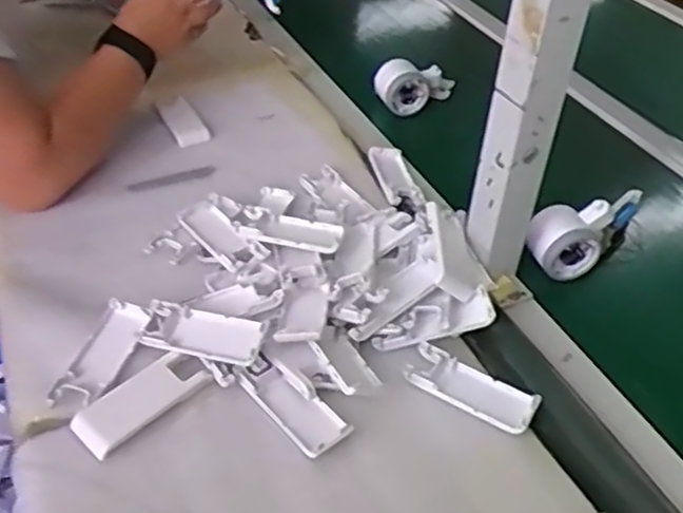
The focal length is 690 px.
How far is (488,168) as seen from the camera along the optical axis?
595mm

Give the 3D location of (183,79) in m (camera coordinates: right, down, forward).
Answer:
(-0.202, -0.227, 0.888)

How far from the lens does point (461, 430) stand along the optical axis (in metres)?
0.52

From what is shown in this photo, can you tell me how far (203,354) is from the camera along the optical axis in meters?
0.55

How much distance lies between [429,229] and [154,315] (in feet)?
0.83

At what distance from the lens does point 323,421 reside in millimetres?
520

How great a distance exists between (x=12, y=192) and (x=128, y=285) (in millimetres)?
236

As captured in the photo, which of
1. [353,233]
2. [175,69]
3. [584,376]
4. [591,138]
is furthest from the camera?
[175,69]

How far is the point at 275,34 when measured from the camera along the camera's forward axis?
1.03 meters

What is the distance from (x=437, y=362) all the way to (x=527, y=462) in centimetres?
10.8

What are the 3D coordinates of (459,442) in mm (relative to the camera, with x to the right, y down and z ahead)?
(87, 137, 510)

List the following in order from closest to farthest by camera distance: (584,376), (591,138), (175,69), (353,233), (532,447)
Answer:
(532,447)
(584,376)
(353,233)
(591,138)
(175,69)

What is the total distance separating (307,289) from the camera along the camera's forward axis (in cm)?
60.4

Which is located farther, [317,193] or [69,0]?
[69,0]

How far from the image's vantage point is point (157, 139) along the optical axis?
0.80m

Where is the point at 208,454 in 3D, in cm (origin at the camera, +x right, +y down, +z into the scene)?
(-10.1, 15.0, 52.6)

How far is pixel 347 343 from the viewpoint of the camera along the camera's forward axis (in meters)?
0.56

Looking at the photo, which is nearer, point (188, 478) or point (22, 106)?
point (188, 478)

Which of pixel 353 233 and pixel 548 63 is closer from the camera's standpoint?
pixel 548 63

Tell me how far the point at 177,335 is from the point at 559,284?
0.38m

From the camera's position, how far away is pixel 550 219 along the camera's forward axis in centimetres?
66.7

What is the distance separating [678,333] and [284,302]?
1.403ft
